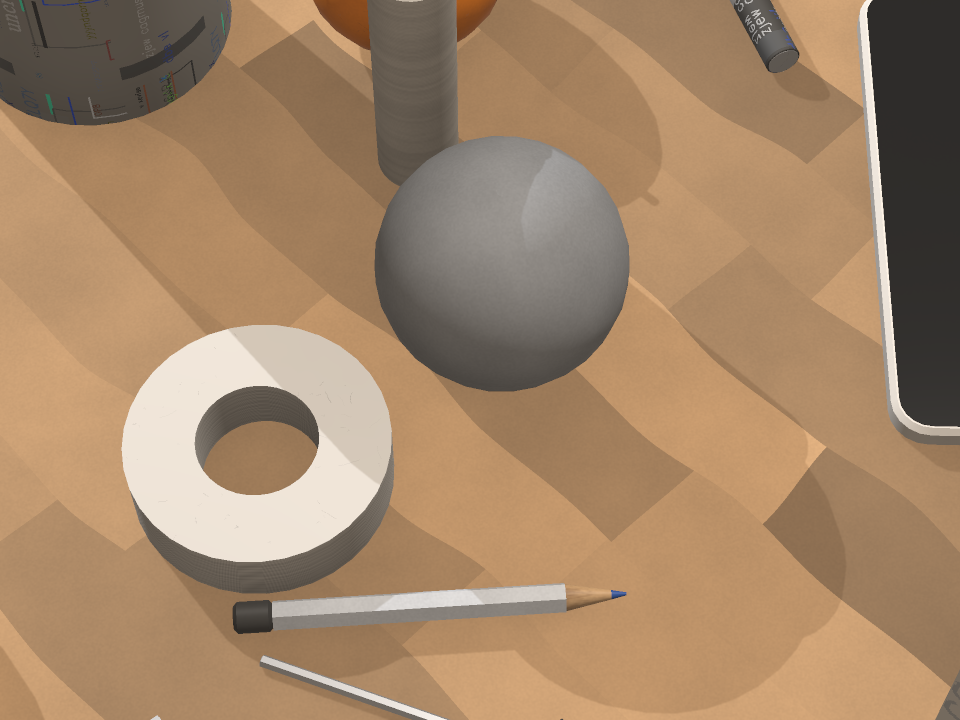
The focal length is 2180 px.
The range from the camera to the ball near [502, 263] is 53.6 cm.
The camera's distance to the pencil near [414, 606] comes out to 54.8 cm.
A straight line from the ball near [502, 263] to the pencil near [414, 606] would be 8.9 cm long.
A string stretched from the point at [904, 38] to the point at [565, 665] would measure 22.0 cm.
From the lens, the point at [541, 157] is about 55.1 cm away.
